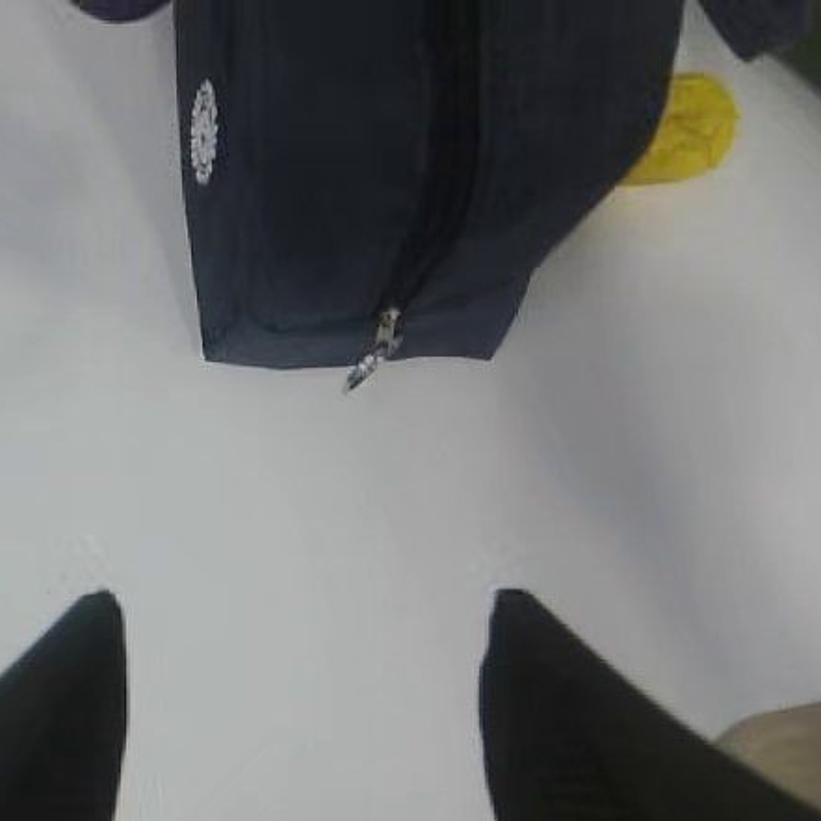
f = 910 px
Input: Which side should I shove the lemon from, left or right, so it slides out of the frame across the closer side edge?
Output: left
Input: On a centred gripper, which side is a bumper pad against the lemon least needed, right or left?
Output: left
